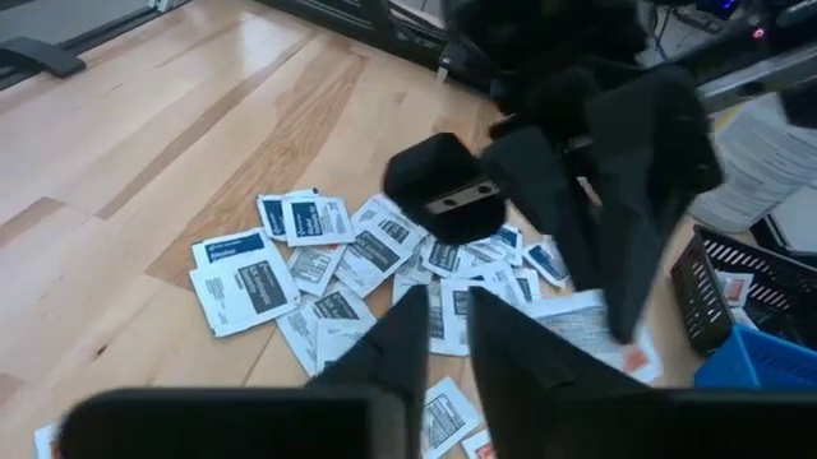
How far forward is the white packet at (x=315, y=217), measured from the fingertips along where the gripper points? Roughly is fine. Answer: 21 cm.
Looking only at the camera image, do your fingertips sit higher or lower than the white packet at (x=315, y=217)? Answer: Lower.
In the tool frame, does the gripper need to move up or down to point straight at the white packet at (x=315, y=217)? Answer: Down.
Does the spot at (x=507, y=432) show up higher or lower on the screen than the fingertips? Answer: Lower.
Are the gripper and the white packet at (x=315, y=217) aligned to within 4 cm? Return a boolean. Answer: False
